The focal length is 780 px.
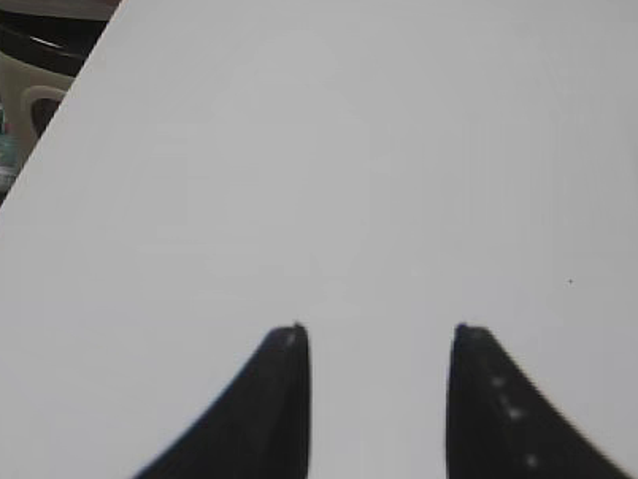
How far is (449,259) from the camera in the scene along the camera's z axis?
42.7 cm

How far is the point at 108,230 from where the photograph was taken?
1.473 feet

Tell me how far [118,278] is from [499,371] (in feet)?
1.16

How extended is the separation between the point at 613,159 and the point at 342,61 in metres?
0.19

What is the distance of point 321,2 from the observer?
581 mm

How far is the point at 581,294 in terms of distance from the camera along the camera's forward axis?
40.8 cm

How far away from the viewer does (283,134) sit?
494 mm

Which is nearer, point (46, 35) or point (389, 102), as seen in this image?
point (389, 102)

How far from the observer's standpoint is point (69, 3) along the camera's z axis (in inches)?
33.03

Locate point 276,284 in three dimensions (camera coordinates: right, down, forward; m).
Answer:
(-0.022, 0.024, 0.421)

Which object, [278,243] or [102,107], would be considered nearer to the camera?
[278,243]

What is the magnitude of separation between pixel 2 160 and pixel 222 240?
3.019 feet

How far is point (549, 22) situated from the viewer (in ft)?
1.82

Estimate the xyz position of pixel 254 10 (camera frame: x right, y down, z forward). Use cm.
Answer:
(-4.8, -17.2, 57.7)

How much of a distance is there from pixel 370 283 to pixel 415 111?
0.14 metres

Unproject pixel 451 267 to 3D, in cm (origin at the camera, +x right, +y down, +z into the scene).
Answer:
(7.2, 1.5, 42.3)

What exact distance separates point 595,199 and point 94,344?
0.946ft

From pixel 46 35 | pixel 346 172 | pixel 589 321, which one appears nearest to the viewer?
pixel 589 321

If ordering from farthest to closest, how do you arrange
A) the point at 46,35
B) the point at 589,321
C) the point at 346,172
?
the point at 46,35
the point at 346,172
the point at 589,321

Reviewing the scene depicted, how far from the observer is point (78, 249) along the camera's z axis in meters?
0.44

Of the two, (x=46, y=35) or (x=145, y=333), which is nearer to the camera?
(x=145, y=333)

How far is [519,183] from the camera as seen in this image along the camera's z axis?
460 millimetres

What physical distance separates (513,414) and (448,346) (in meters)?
0.31
